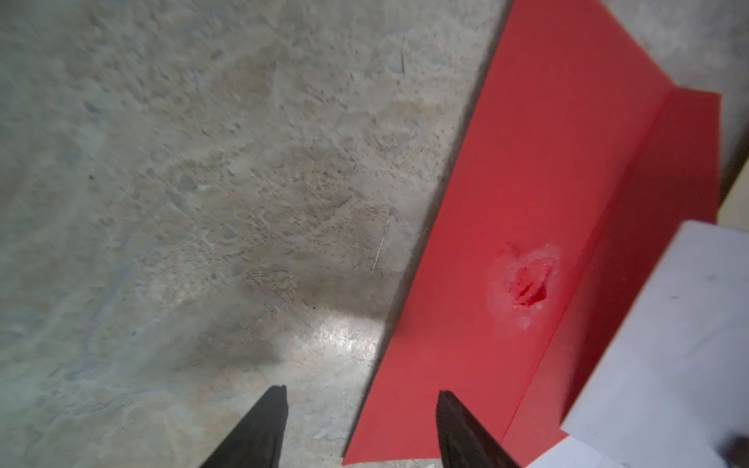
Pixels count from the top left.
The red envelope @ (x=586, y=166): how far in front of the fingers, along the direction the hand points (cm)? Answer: 6.7 cm or so.
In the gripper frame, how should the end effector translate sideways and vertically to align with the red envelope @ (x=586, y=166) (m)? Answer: The gripper should go 0.111 m to the right and 0.065 m up.
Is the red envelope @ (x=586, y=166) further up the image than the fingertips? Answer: Yes.
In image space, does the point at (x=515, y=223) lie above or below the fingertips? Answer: In the photo, the point at (x=515, y=223) is above the fingertips.
